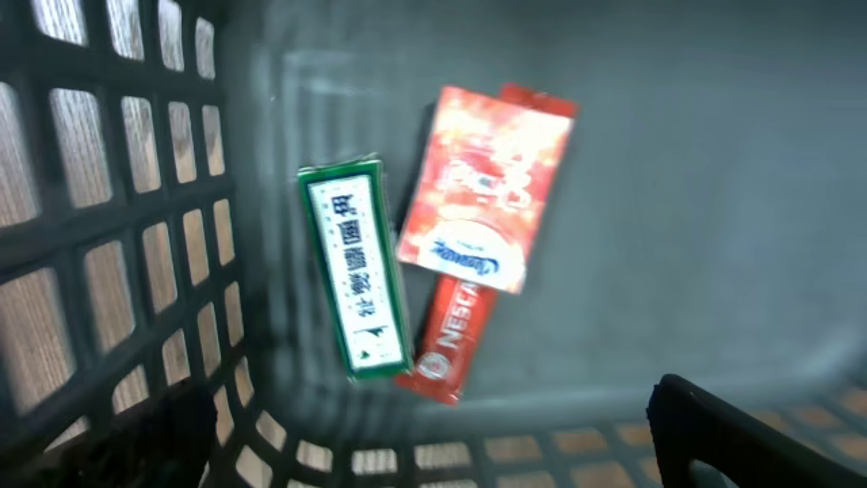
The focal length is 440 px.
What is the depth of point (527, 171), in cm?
17.8
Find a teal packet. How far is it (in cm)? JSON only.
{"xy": [342, 187], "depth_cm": 17.5}
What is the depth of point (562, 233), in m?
0.217
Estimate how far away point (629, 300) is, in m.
0.231
